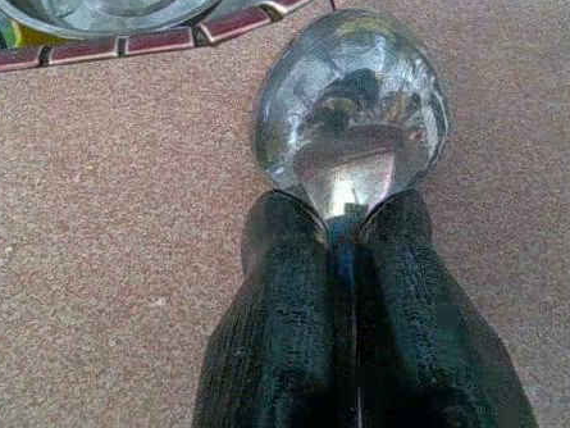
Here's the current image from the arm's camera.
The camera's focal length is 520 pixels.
Q1. Depth-wise, which is further back, the spot at x=214, y=381 or the spot at x=354, y=164?
A1. the spot at x=354, y=164

Q2. From the camera's point of view, which is nearer: the metal spoon at x=351, y=105 or the spot at x=406, y=315?
A2. the spot at x=406, y=315

Q3. Can you tell how far the spot at x=60, y=409 is from the camera?
A3. 3.7in

Q4. Has the spot at x=532, y=227 got more than 7.1in of space between it and the camera? Return a boolean.
A4. false

Q5. Straight-line distance, the metal spoon at x=351, y=105 to the spot at x=406, y=315?
A5. 2.2in

Q6. I want to know how far the spot at x=135, y=379 is from the camera.
A6. 3.8in

Q7. Estimate the camera's range to the spot at x=186, y=183.
A7. 4.5in

